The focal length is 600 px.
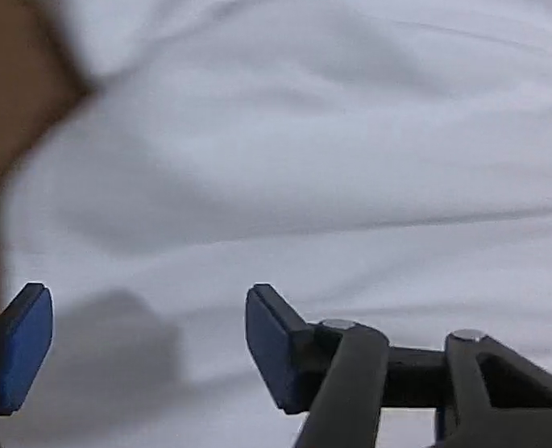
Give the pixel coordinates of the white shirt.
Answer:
(417, 79)

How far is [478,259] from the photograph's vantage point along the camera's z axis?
0.771 feet

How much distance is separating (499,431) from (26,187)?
0.629ft

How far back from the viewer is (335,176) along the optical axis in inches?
9.04

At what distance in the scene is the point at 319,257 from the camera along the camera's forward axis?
22.6 cm

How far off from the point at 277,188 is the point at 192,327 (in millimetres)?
60

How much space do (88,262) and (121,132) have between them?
50mm

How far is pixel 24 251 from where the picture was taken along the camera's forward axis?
0.696 feet

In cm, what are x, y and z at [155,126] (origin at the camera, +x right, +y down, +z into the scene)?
(-4.3, -3.6, 21.5)

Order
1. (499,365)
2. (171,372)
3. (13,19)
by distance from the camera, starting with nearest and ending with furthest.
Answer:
(499,365) → (171,372) → (13,19)

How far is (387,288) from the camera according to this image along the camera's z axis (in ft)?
0.739

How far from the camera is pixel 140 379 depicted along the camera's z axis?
203mm

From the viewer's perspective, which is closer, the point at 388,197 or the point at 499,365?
the point at 499,365

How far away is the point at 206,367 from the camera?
20.7 cm

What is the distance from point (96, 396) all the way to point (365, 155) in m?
0.134

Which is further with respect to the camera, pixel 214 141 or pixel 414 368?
pixel 214 141

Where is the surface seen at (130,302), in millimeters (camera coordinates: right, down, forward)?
(-52, 29, 213)

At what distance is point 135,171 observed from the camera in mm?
217
